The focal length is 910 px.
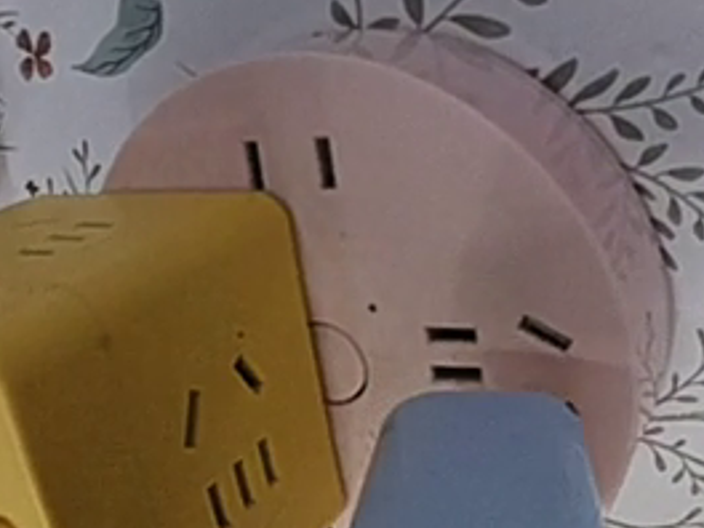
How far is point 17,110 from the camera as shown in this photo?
20.1cm

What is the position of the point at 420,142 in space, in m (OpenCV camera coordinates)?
(0.009, -0.017, 0.126)

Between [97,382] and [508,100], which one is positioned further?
[508,100]

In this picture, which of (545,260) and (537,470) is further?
(545,260)

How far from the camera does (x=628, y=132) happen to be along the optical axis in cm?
14.0

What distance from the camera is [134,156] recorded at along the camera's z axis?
151 mm

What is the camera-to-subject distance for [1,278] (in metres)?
0.113

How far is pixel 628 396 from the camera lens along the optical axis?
0.411 ft

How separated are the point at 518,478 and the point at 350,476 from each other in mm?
62

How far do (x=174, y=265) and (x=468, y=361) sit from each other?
46mm

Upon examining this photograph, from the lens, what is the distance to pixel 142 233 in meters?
0.127

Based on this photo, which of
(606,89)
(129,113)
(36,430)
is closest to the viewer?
(36,430)

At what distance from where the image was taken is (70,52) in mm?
188

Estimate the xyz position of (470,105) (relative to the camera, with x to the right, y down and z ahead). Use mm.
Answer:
(16, -22, 122)

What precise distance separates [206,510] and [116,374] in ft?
0.084

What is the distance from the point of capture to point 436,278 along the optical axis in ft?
0.432

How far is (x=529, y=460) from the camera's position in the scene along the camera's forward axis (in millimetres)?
98

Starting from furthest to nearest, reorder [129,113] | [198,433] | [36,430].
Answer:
[129,113], [198,433], [36,430]

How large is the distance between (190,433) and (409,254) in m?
0.041

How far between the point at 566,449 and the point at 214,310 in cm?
5.0

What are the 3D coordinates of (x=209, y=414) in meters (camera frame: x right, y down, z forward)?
(-0.019, 0.020, 0.120)

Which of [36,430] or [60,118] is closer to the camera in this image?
[36,430]

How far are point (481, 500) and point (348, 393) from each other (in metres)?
0.058
